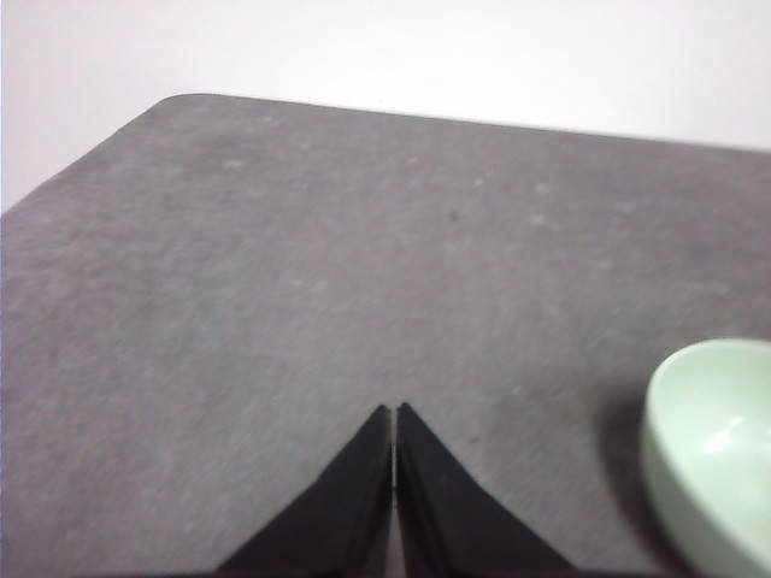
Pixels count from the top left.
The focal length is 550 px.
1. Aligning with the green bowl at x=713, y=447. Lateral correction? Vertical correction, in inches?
right by 6.0 in, then down by 3.7 in
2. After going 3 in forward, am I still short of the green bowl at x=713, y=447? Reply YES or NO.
YES
